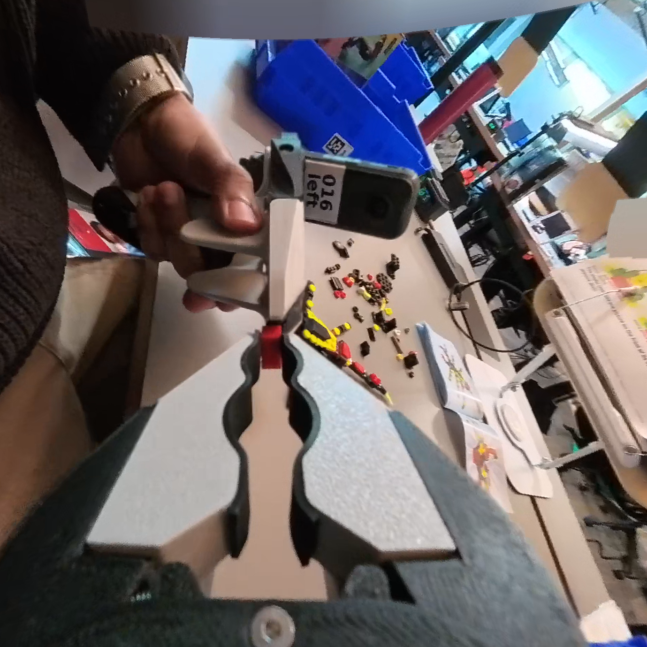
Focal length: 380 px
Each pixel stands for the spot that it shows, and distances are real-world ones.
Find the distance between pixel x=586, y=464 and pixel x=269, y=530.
253.4 centimeters.
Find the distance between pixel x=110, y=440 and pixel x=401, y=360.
43.6 centimeters.
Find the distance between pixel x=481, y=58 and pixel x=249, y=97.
525.4 centimeters.
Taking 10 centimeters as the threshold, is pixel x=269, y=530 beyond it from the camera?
Yes.
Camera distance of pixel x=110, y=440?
7.6 centimeters.
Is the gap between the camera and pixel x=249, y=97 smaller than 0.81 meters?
Yes.
